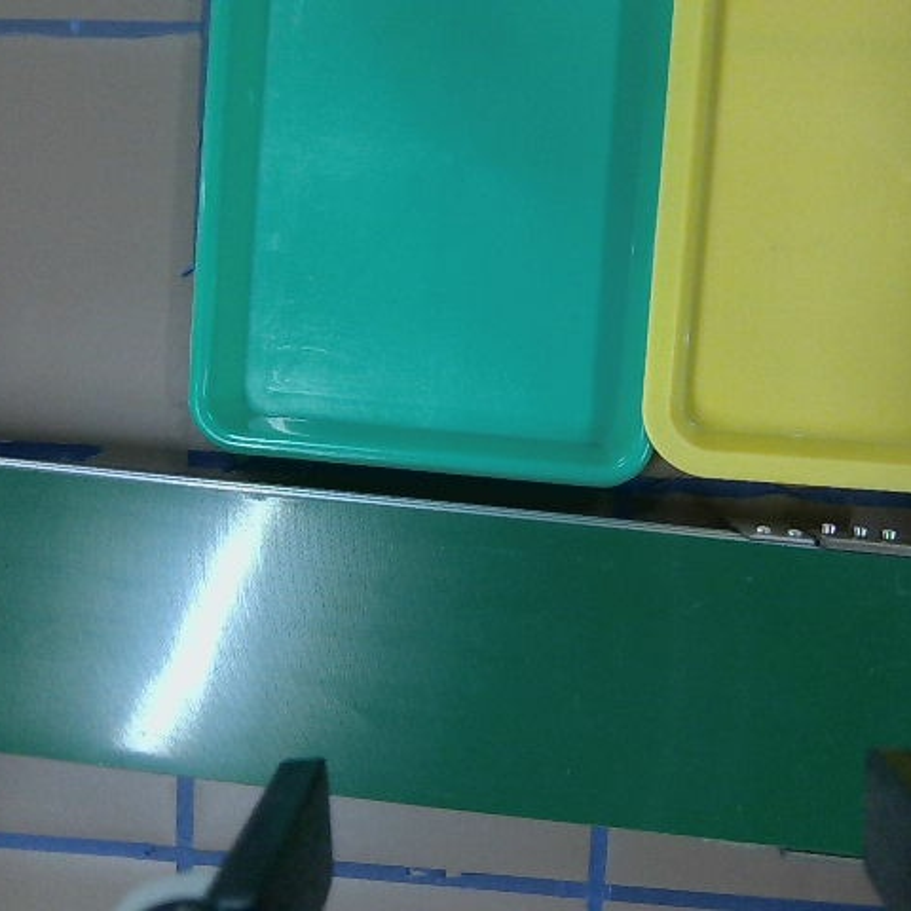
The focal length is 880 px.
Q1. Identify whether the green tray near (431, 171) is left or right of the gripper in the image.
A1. left

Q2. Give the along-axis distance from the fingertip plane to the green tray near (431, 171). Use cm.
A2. ~34.3 cm

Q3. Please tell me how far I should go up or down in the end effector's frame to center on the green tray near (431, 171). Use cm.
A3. up by 17.6 cm

